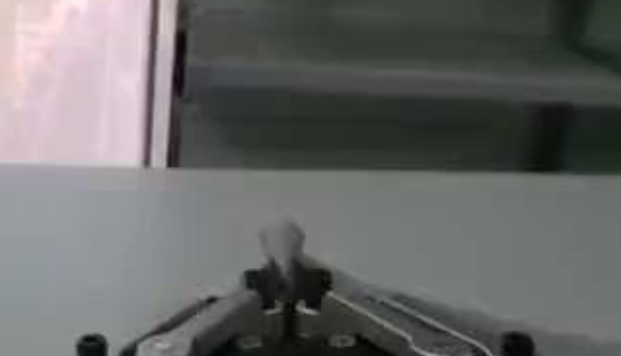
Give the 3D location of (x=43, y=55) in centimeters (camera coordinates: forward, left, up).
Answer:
(144.8, 63.3, 29.0)

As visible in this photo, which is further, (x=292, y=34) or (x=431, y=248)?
(x=292, y=34)

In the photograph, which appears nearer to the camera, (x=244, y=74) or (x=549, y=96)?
(x=244, y=74)

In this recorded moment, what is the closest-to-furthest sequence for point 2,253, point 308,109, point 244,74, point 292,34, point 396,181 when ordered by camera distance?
point 2,253
point 396,181
point 244,74
point 292,34
point 308,109

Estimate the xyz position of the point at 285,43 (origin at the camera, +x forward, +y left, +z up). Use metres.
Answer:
(1.147, 0.048, 0.243)

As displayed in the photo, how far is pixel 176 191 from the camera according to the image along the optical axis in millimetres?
419

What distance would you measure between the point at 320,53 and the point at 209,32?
0.682 feet

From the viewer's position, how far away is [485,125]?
155.4cm

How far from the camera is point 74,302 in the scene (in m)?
0.30

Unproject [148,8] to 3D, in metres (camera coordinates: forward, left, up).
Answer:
(1.449, 0.380, 0.397)

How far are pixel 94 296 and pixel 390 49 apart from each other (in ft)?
3.22

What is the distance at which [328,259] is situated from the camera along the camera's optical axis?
0.37 m

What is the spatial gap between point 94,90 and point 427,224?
125.6 cm

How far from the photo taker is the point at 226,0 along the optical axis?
1.31 meters

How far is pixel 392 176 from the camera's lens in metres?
0.50

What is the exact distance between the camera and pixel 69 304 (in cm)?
29.7

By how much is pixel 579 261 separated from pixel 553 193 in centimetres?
10.7

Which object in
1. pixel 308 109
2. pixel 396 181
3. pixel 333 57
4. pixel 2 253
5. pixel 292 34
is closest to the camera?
pixel 2 253

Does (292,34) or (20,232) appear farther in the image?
(292,34)

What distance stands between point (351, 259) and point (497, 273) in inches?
3.34

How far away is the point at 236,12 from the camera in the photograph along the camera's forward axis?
1323 millimetres

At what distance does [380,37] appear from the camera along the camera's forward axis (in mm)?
1295

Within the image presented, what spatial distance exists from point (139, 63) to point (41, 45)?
0.23m
